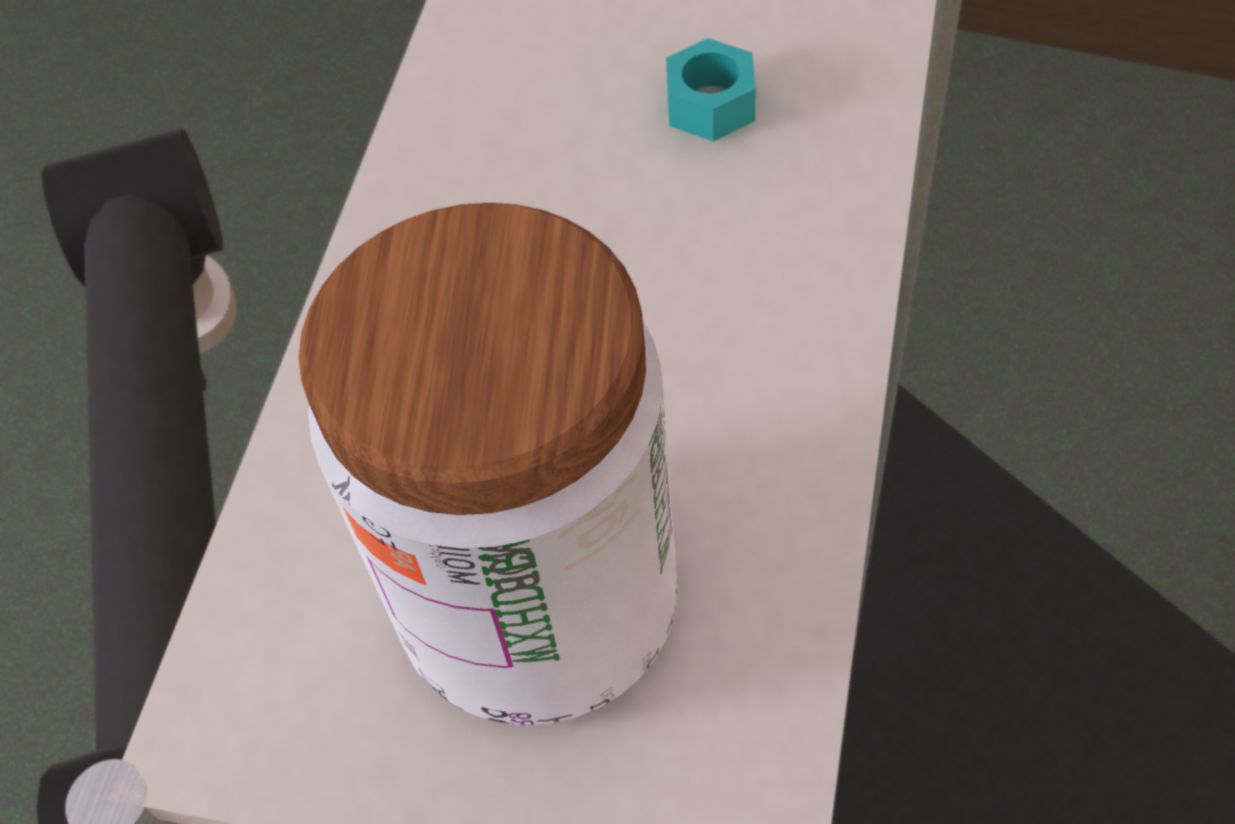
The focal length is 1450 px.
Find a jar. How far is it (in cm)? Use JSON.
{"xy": [499, 454], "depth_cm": 24.2}
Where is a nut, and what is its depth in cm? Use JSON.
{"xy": [710, 71], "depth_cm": 43.6}
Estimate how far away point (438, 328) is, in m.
0.258
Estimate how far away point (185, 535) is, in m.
0.665
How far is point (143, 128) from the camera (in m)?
2.577
